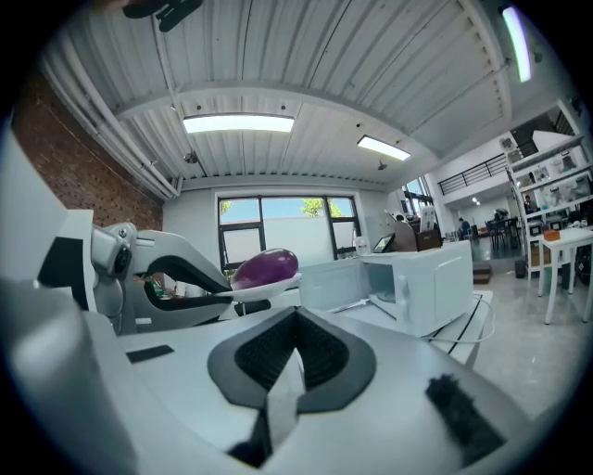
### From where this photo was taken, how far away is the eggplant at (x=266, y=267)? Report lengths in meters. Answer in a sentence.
The camera is separated from the eggplant at (x=266, y=267) by 0.143m.

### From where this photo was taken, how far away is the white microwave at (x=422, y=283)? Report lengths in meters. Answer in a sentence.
The camera is separated from the white microwave at (x=422, y=283) by 0.285m.

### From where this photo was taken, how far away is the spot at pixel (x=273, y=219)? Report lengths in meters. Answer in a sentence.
The camera is separated from the spot at pixel (x=273, y=219) by 2.873m.

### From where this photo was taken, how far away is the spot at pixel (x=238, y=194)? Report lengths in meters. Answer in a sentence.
The camera is separated from the spot at pixel (x=238, y=194) by 2.646m.

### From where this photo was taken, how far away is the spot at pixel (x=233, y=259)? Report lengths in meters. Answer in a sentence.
The camera is separated from the spot at pixel (x=233, y=259) by 2.606m.

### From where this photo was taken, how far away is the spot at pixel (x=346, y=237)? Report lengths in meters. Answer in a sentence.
The camera is separated from the spot at pixel (x=346, y=237) by 3.229m.

